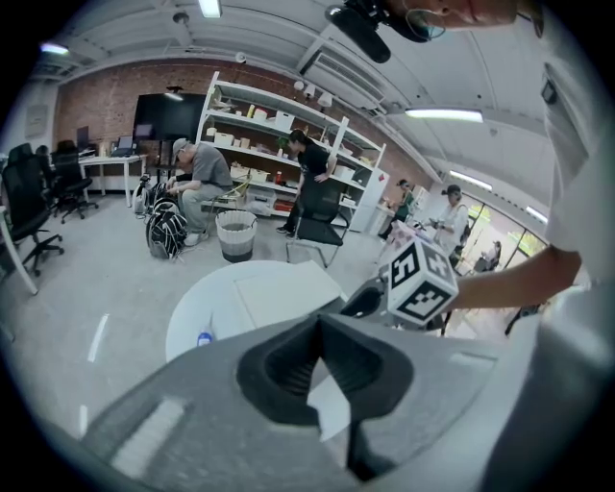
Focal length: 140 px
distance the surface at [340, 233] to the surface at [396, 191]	2.58 m
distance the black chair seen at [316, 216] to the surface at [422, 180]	4.81 m
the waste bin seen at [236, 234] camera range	1.10 m
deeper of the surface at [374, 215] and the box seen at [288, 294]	the surface at [374, 215]
